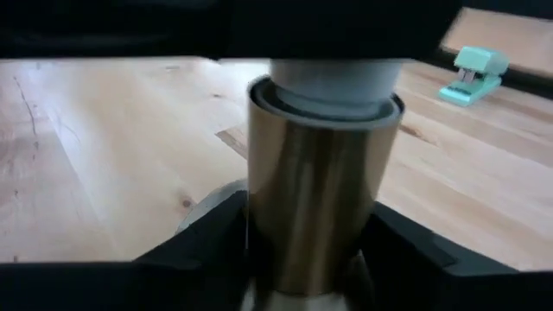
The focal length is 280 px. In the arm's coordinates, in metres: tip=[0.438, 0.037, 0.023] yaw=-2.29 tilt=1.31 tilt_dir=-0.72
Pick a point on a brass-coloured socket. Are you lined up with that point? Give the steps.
Brass-coloured socket: pixel (312, 199)
Where the gripper would land if it went straight down: (299, 259)
Offset right in the picture ≈ -0.002 m
Offset up in the picture ≈ -0.027 m (measured in the arm's xy plane; from this camera angle, the point appears above the landing spot)
Picture right, in the arm's axes = (cos(yaw), sin(yaw)) = (cos(-2.29), sin(-2.29)) = (-0.659, -0.752)
Picture up, in the arm's axes = (-sin(yaw), cos(yaw)) = (0.752, -0.659)
Move = offset right × picture right + offset up × picture up = -0.002 × (-0.659, -0.752) + (-0.027) × (0.752, -0.659) = (-0.019, 0.019) m
Target = tip + move = (0.438, 0.037) + (-0.019, 0.019) = (0.419, 0.056) m
Length of the move = √((-0.019)² + 0.019²) = 0.027 m
Lined up (within 0.02 m)? 0.027 ≥ 0.02, so no
